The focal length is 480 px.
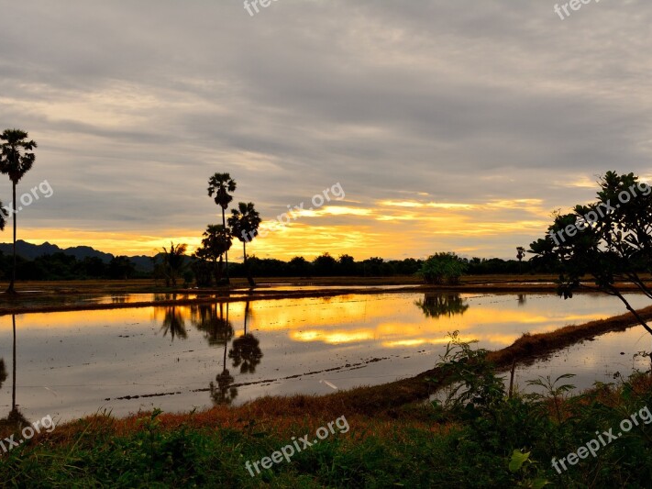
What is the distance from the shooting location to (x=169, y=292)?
6427cm

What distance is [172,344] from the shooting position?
24.9 m

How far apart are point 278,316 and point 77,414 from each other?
78.7 ft

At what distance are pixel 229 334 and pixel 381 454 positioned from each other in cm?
2198

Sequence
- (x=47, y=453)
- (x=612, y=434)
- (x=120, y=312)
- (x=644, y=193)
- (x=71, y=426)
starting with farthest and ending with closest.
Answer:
(x=120, y=312)
(x=644, y=193)
(x=71, y=426)
(x=47, y=453)
(x=612, y=434)

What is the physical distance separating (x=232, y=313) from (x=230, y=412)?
26.8 metres

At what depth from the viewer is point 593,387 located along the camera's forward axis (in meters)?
16.6

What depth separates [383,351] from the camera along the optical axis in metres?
23.0

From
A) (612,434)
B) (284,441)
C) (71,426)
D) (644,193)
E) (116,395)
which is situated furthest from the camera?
(116,395)

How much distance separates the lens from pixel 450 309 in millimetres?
41409

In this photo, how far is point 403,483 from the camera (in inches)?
219

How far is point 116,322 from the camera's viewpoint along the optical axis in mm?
33054

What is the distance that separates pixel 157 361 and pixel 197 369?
2.54 m

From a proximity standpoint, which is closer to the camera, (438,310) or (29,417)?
(29,417)

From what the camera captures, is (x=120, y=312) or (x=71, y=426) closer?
(x=71, y=426)

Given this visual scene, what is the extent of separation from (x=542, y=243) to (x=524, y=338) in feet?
39.4

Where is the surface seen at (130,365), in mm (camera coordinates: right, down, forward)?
(-8153, 5062, 19930)

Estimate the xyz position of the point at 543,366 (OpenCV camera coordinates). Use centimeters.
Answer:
(875, 493, 1958)

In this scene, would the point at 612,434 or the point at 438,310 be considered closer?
the point at 612,434

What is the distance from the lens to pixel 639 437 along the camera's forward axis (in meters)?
4.43

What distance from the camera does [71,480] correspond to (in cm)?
580

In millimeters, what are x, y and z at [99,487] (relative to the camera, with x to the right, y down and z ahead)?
(-2834, 3043, 5965)

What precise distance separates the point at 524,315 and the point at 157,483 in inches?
1424
